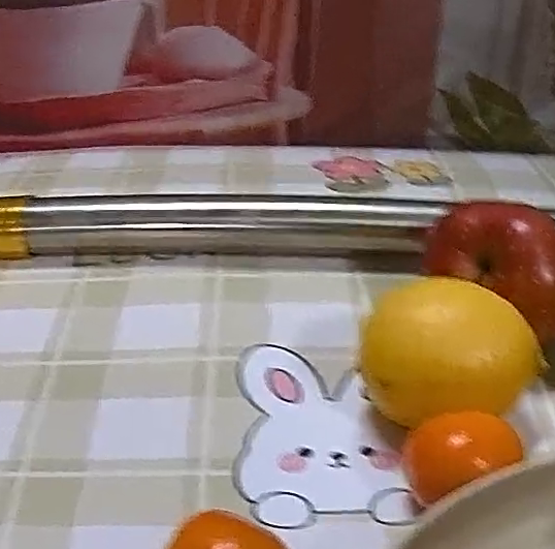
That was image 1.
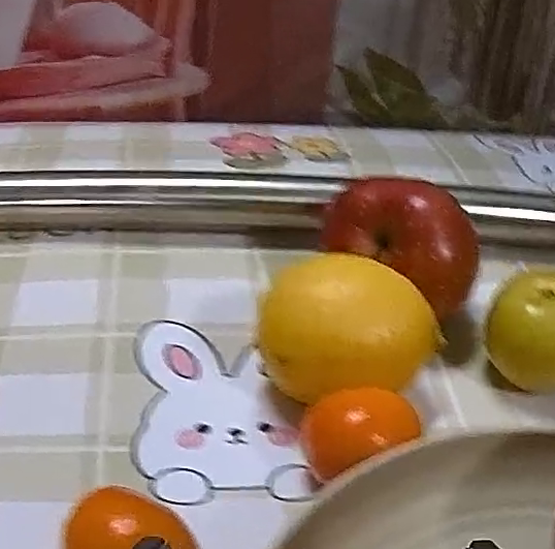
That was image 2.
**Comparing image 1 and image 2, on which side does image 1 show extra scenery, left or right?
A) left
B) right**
A) left

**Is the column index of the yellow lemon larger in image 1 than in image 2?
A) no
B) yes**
B) yes

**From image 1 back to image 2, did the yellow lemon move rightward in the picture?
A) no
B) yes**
A) no

